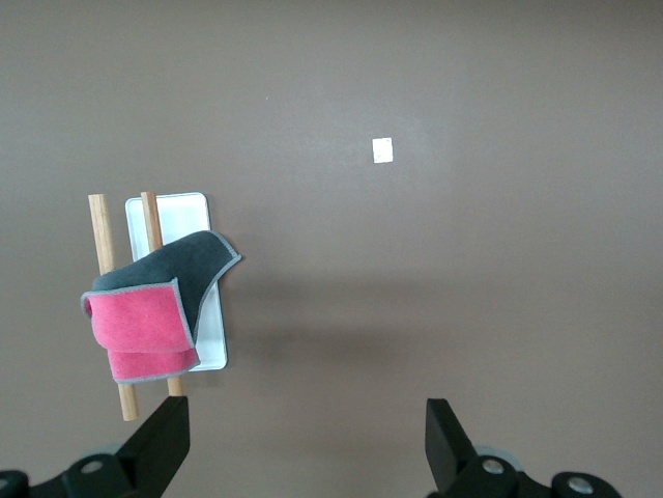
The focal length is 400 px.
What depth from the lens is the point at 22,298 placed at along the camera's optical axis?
0.55m

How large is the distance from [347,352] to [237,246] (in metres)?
0.20

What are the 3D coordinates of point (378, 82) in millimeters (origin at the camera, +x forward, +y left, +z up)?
(501, -55, 214)

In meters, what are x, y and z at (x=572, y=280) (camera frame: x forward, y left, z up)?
(0.530, -0.316, -0.036)

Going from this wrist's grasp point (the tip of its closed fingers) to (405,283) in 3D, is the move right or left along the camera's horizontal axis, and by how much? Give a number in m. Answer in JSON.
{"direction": "right", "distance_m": 0.104}

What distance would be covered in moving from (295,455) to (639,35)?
0.70 m

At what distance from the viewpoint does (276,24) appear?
494mm

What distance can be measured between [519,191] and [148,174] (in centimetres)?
48.2

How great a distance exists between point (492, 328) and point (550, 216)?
165 mm

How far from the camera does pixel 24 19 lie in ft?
1.64

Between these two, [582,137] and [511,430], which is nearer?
[582,137]

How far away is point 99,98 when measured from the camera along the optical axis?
509 mm

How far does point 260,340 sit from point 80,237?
27.8 centimetres

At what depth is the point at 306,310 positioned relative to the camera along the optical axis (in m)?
0.54

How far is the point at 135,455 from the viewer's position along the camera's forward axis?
0.11 metres

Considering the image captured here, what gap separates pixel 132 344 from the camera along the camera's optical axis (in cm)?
41.0

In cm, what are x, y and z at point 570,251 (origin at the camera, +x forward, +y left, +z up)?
(52.5, -31.0, 0.2)

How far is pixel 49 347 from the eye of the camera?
1.816ft

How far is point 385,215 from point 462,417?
30.2 centimetres

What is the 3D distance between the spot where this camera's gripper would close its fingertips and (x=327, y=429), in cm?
43.9

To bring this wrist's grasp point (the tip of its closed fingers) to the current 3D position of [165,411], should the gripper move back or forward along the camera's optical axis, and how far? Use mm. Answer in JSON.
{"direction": "back", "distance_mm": 28}

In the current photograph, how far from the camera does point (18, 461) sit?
1.889 feet

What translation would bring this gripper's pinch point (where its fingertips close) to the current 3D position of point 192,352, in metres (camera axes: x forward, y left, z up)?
(0.293, 0.152, -0.050)

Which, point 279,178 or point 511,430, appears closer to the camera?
point 279,178
